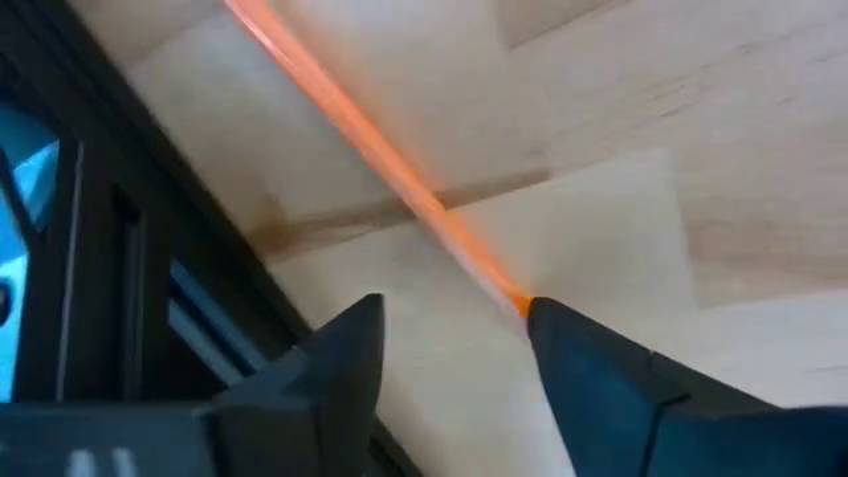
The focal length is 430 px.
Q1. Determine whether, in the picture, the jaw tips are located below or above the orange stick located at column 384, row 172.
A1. below

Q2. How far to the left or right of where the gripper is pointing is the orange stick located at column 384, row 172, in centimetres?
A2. 2.1 centimetres to the left

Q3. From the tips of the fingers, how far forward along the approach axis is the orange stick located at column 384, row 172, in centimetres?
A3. 0.9 centimetres

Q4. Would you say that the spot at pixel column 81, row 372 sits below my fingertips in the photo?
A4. yes

